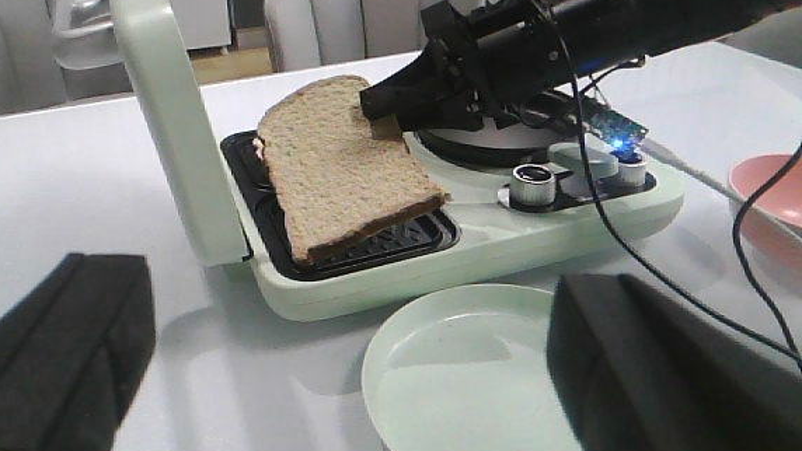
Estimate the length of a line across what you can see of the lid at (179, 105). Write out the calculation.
Real size ~ 3.1 cm
Edge pixels: (144, 117), (200, 98)
Size in the image = sqrt((200 - 144)**2 + (117 - 98)**2) = 59 px
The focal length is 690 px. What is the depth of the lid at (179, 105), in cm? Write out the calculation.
Distance from the camera = focal length * real size / size in the image = 690 * 3.1 / 59 = 36.3 cm
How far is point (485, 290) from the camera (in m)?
0.489
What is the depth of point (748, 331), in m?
0.473
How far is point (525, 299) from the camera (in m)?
0.486
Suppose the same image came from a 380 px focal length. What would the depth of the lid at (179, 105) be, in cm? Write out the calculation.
Distance from the camera = focal length * real size / size in the image = 380 * 3.1 / 59 = 20.0 cm
